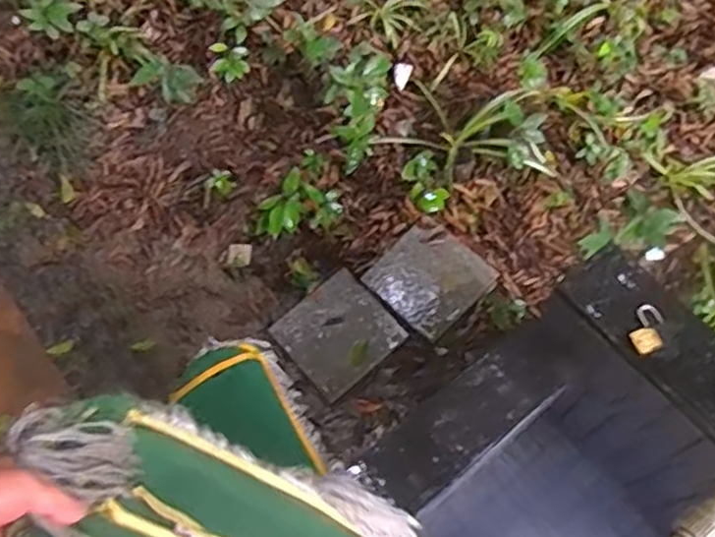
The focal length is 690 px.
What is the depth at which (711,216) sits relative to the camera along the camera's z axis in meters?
1.340

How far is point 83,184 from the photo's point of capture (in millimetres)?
1488

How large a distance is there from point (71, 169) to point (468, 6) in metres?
0.923

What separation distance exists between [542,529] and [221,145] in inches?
38.99

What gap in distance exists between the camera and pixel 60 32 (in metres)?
1.500

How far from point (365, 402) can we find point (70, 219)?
2.371 feet

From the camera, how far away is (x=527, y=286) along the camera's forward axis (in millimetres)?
1328

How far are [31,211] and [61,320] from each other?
0.791ft

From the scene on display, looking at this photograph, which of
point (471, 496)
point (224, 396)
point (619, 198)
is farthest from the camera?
point (619, 198)

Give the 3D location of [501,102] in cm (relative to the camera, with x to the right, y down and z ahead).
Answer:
(27.9, -32.1, 132.5)

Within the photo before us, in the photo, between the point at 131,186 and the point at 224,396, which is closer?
the point at 224,396

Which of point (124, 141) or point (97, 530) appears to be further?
point (124, 141)

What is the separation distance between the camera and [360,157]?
4.272 ft

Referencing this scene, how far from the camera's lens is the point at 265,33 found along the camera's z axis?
1.534 meters

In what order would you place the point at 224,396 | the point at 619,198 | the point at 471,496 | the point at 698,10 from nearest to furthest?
1. the point at 224,396
2. the point at 471,496
3. the point at 619,198
4. the point at 698,10

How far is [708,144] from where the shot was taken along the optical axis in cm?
139.1

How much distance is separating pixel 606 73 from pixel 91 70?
1.100 m

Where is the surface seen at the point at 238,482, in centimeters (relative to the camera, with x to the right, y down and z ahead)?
(-10.6, 19.1, 62.6)

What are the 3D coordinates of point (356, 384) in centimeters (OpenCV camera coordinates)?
(-0.2, 21.5, 128.7)

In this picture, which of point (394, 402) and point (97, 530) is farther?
point (394, 402)

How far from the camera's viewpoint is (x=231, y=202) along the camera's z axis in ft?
4.731

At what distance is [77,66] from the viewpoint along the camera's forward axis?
1533mm

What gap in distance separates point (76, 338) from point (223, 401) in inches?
20.37
